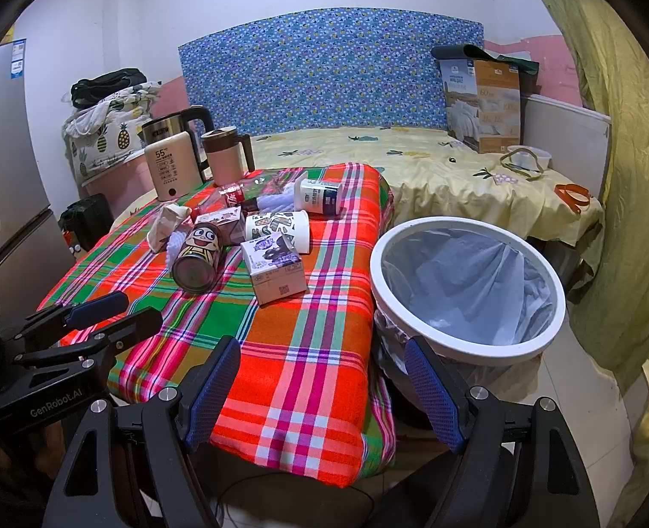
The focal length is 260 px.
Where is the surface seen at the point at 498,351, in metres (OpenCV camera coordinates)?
(0.141, 0.068, 0.170)

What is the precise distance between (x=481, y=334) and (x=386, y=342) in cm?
20.5

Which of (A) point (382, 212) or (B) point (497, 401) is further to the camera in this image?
(A) point (382, 212)

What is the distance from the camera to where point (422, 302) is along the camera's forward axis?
378mm

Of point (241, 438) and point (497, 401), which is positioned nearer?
point (497, 401)

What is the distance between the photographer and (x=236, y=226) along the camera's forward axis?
0.33m

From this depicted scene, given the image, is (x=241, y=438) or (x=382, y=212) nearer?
(x=241, y=438)

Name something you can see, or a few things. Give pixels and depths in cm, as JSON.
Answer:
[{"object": "white-rimmed bin", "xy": [468, 357], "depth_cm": 17.6}]

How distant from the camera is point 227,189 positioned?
37.7cm

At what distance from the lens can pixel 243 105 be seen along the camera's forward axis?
4.525 feet

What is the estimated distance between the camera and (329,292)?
255 millimetres

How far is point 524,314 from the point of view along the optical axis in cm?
27.1

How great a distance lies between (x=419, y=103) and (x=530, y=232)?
1085 mm

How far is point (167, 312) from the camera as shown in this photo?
0.25m

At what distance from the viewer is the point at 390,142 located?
117.3 centimetres

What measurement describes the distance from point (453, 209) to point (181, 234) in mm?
666

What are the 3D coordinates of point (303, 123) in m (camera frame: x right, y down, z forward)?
(-0.121, -0.857, 1.446)

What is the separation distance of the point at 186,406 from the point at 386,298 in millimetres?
198
